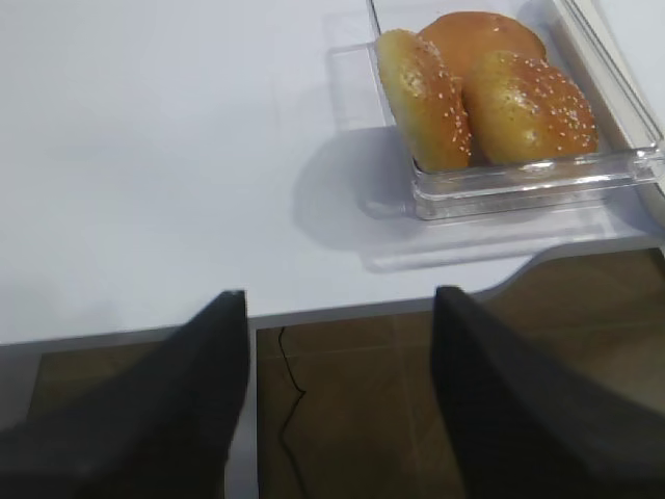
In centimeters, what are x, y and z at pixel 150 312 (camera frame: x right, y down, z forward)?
(-10.5, 4.9, 29.2)

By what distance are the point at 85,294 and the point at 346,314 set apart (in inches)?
5.99

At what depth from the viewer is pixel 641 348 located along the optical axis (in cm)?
113.3

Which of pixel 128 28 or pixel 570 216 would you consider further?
pixel 128 28

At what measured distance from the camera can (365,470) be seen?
3.314 ft

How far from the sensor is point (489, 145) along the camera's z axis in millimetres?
290

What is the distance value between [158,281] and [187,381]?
238mm

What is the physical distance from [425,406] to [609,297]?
0.517m

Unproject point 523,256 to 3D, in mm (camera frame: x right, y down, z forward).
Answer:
(112, 18, 303)

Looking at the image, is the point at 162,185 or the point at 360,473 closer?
the point at 162,185

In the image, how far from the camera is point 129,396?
0.236 feet

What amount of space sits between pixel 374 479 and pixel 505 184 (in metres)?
0.891

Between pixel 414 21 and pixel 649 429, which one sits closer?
pixel 649 429

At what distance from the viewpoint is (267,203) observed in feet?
1.073

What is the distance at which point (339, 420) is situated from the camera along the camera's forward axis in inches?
41.89

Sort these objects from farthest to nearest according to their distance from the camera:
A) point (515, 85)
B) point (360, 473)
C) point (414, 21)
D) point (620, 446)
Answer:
point (360, 473)
point (414, 21)
point (515, 85)
point (620, 446)

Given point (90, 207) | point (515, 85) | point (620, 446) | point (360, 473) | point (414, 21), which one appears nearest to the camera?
point (620, 446)

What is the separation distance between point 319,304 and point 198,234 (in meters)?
0.089

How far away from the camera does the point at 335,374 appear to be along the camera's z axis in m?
1.120

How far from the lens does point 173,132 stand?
0.362 metres

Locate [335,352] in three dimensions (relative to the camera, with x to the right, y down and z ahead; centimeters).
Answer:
(0.3, 28.5, 114.4)

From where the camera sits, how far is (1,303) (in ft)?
0.974

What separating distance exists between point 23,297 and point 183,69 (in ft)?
0.658
